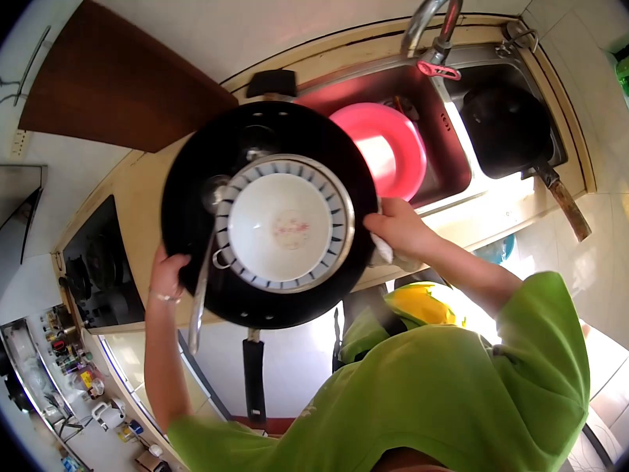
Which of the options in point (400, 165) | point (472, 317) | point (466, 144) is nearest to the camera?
point (472, 317)

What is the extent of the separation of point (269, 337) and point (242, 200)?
1206mm

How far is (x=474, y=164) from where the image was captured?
43.6 centimetres

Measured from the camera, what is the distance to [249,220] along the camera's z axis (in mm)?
300

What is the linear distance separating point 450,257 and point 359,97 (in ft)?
1.670

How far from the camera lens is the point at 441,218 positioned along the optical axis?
1.491 ft

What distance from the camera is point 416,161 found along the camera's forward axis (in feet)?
1.864

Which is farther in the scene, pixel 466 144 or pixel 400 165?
pixel 400 165

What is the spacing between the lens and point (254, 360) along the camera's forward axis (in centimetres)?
32.2

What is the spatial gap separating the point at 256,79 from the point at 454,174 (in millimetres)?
493

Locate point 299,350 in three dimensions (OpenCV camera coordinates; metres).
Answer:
(-0.091, 0.650, 1.270)

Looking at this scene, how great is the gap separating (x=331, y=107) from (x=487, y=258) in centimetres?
89.1

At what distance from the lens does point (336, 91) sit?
520mm

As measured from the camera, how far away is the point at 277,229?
33.0 cm

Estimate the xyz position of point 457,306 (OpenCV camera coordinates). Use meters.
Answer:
(0.292, 0.148, 0.423)

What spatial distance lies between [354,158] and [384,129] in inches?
14.76

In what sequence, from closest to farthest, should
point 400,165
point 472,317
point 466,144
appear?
point 472,317, point 466,144, point 400,165

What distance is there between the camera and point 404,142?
1.870 feet

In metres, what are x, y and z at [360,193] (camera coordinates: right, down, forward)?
(0.061, -0.056, 0.315)

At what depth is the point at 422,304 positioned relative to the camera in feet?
1.366

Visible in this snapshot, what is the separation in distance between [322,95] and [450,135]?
12.71 inches
